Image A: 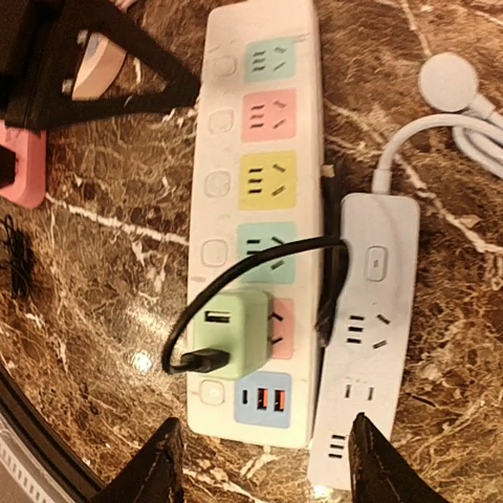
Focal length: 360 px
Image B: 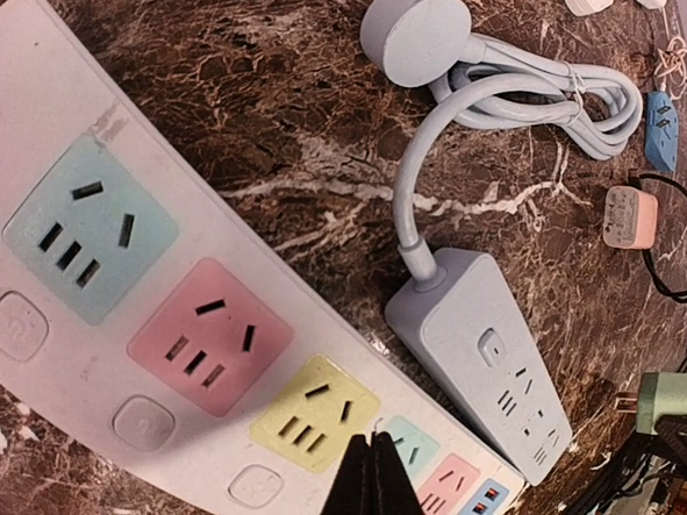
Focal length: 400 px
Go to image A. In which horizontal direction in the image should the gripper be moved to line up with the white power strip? right
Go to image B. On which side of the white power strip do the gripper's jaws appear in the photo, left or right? right
